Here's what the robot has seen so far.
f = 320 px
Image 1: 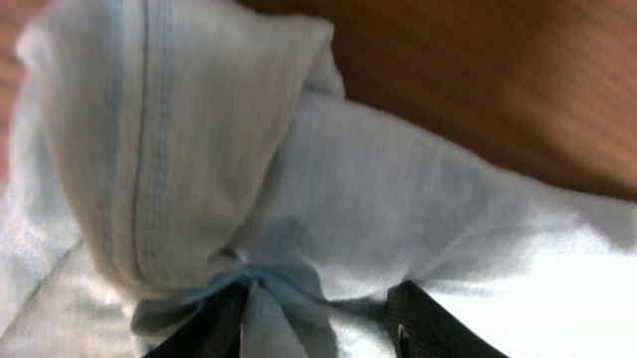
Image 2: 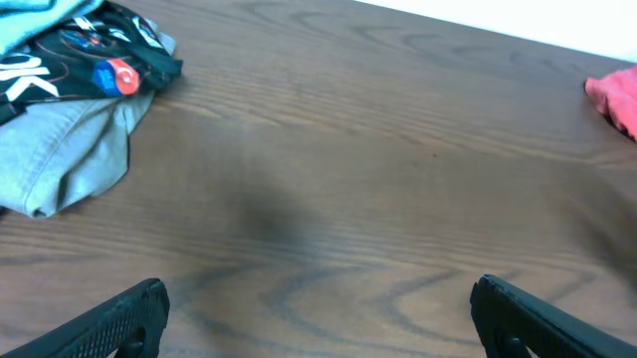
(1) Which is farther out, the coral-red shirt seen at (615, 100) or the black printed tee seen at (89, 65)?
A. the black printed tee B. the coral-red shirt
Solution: B
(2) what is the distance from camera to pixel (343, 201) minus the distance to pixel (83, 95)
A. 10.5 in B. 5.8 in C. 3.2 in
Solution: C
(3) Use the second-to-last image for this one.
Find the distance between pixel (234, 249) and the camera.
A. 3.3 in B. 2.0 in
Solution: A
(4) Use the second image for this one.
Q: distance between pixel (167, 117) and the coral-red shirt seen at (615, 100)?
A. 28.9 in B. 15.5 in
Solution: A
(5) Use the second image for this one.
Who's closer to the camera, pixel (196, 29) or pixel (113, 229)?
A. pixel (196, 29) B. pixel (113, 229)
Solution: B
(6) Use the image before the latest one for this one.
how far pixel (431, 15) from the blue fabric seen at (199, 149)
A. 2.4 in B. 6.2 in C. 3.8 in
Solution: A
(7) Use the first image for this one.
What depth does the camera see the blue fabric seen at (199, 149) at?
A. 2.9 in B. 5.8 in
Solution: A
